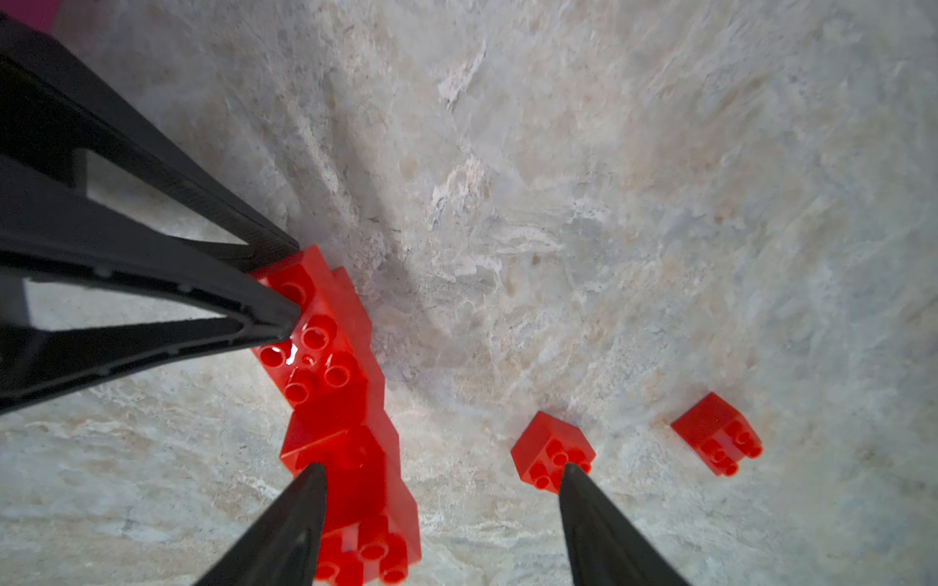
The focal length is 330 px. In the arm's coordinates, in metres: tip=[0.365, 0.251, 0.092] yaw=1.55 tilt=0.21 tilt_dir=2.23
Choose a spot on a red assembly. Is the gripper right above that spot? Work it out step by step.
Red assembly: pixel (324, 369)
Going straight down, the gripper lands at: (427, 347)
Error right in the picture ≈ -0.041 m
Error up in the picture ≈ 0.015 m, after correcting for the viewing angle (in raw pixels, the point is below the landing spot)
Picture right, in the arm's axes = (cos(yaw), sin(yaw)) = (cos(1.55), sin(1.55)) = (0.021, 1.000)
Picture up, in the arm's axes = (-sin(yaw), cos(yaw)) = (-1.000, 0.021)
Move = error right * picture right + error up * picture up = -0.041 * (0.021, 1.000) + 0.015 * (-1.000, 0.021) = (-0.016, -0.041) m
Goal = tip + move = (0.365, 0.251) + (-0.016, -0.041) = (0.349, 0.210) m
Distance to move = sqrt((-0.016)^2 + (-0.041)^2) = 0.044 m
Lined up (within 0.02 m)? 0.044 >= 0.02, so no
